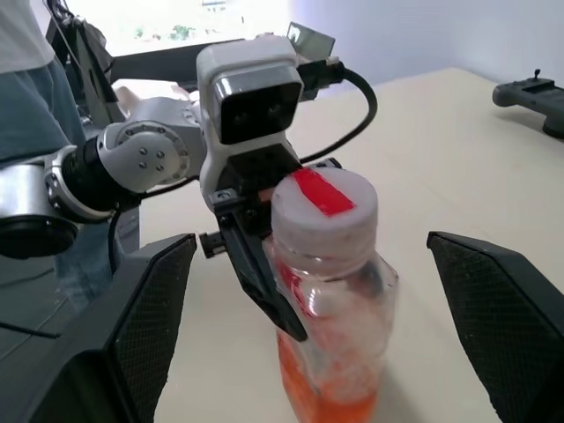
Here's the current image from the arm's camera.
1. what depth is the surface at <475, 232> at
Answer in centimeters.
39.5 centimeters
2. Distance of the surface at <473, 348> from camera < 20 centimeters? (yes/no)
Yes
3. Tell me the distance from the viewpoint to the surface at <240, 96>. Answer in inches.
6.1 inches
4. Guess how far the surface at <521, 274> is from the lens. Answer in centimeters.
7.1 centimeters
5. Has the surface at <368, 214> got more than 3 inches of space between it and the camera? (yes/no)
Yes
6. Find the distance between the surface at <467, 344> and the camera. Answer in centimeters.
8.5 centimeters
